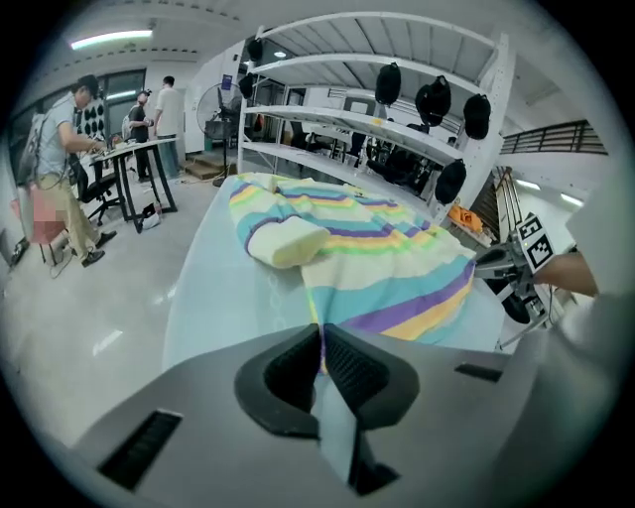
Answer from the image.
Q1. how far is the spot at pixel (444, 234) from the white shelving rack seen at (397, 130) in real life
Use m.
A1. 0.738 m

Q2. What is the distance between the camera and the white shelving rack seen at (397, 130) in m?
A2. 0.652 m

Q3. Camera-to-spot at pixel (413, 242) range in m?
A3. 0.267 m

